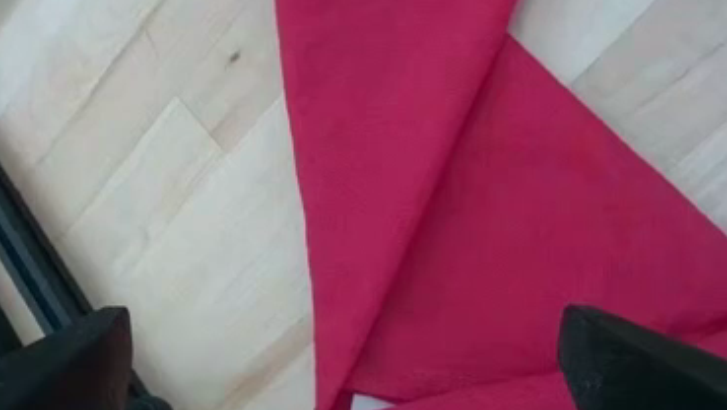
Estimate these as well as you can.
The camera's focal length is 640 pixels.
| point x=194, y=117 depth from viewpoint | 318 millimetres |
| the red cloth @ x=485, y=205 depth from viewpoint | 253 millimetres |
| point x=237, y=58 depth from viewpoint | 312 millimetres |
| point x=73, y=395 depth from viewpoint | 80 millimetres |
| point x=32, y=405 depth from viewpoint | 69 millimetres |
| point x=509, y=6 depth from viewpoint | 254 millimetres |
